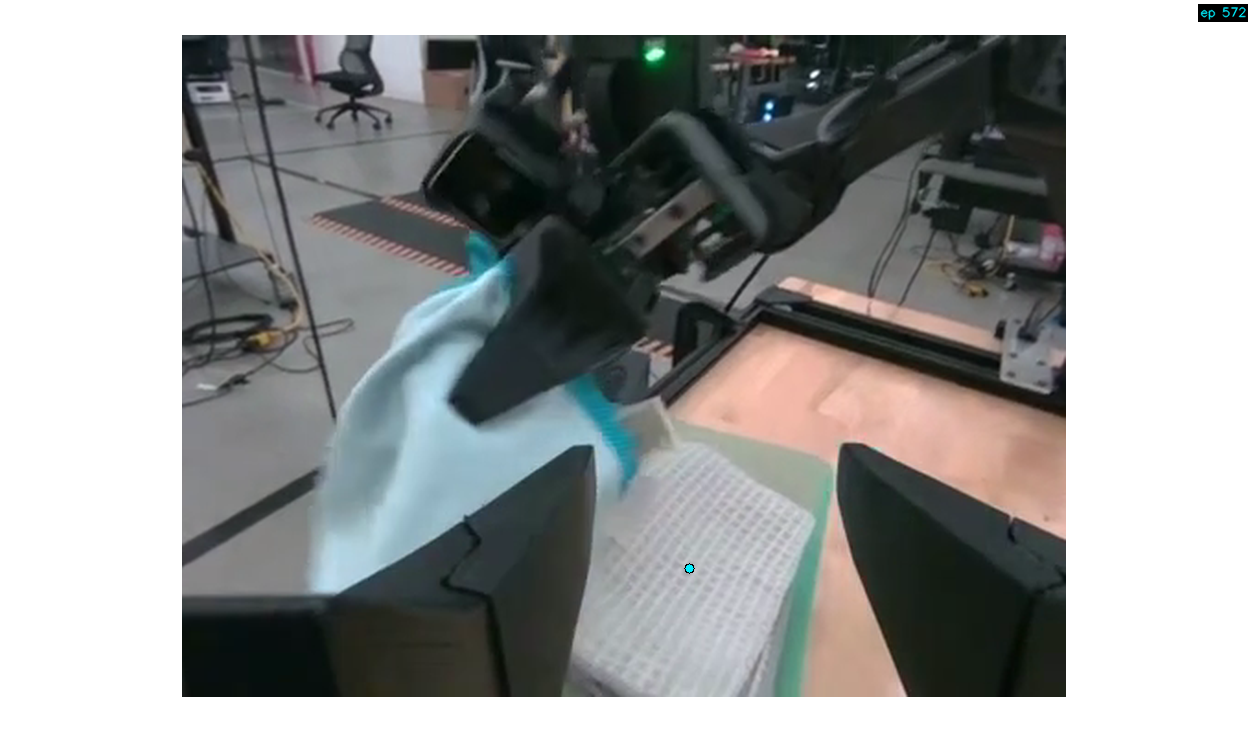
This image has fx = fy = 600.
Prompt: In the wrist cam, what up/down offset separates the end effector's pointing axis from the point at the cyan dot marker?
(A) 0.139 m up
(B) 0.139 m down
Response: (B)

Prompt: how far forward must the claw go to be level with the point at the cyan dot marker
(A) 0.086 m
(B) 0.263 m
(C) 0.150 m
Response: (C)

